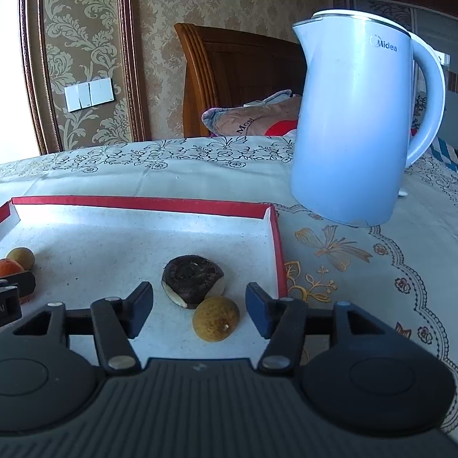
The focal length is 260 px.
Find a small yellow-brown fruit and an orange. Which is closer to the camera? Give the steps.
Small yellow-brown fruit: at (216, 318), depth ≈ 14.8 cm
Orange: at (3, 268), depth ≈ 17.2 cm
Depths: 14.8 < 17.2
Closer to the camera: small yellow-brown fruit
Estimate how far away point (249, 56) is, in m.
1.14
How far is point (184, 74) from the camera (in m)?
1.05
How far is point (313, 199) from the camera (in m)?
0.28
